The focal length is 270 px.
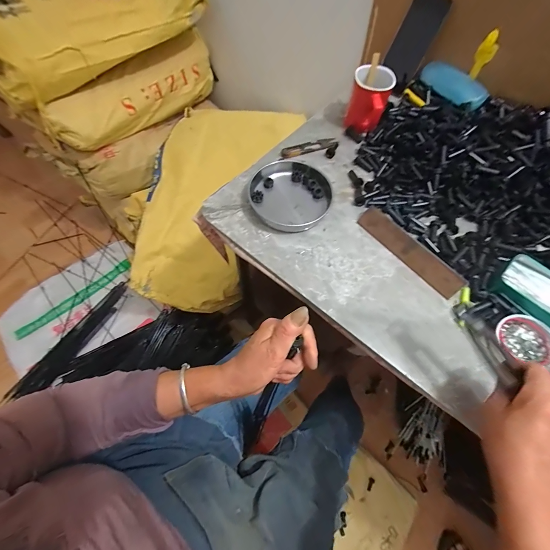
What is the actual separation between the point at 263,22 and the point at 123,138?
0.68 m

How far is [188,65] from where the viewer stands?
1.03 metres

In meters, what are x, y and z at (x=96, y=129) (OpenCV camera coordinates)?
(-0.579, -0.471, 0.888)

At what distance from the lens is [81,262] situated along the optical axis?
54.91 inches

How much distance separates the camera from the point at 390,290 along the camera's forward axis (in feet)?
1.36

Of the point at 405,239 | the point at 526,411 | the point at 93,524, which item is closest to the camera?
the point at 93,524

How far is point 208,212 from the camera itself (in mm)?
473

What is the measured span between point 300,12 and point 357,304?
1.18 metres

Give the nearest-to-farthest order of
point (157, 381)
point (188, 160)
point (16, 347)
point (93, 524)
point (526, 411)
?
1. point (93, 524)
2. point (526, 411)
3. point (157, 381)
4. point (188, 160)
5. point (16, 347)

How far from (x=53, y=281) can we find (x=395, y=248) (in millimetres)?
1582

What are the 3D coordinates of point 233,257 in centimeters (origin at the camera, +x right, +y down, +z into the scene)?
(-13.2, -5.5, 87.8)

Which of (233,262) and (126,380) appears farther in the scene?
(233,262)

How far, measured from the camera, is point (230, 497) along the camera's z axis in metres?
0.41

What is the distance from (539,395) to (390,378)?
36.68 inches

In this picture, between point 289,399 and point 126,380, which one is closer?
point 126,380

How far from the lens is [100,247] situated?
144.5cm

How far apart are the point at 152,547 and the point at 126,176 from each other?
1089 millimetres

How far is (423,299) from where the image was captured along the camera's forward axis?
409 millimetres

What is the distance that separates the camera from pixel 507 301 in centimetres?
39.7

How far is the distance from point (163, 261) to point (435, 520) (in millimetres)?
1284

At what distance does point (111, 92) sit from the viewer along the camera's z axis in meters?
0.88

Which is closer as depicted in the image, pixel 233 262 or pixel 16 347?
pixel 233 262

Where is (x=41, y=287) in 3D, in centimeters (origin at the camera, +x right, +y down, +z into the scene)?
(-113.9, 6.1, 133.5)
